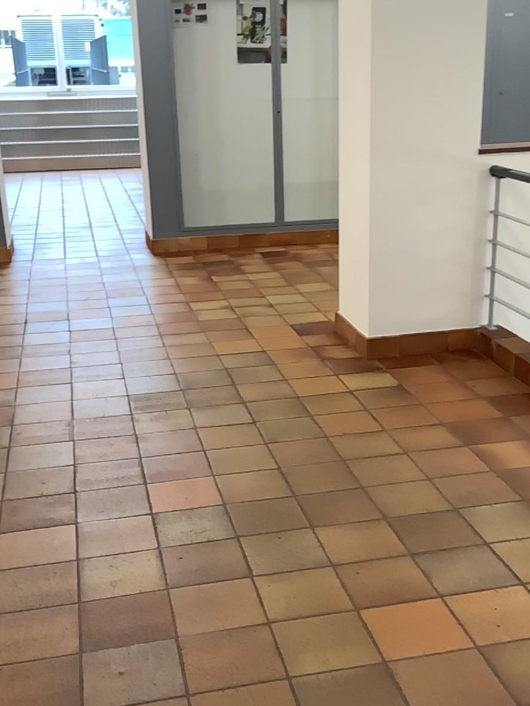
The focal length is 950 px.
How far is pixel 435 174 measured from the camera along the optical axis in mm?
4680

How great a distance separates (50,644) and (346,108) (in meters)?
3.00

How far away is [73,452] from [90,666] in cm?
147

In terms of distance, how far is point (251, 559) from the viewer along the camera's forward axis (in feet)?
9.74

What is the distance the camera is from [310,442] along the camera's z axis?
384cm

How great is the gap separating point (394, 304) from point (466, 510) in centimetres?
178

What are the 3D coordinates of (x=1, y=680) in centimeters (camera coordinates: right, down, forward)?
(-66, 82, 240)

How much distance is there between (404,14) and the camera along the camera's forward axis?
4.44 m

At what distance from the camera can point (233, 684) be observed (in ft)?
7.74

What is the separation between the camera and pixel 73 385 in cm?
455

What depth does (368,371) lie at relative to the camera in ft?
15.1

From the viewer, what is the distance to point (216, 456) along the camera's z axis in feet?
12.3

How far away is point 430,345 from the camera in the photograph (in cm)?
492

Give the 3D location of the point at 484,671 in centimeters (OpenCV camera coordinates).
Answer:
(55, 80, 237)

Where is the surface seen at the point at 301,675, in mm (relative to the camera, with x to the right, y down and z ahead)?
(91, 812, 2384)
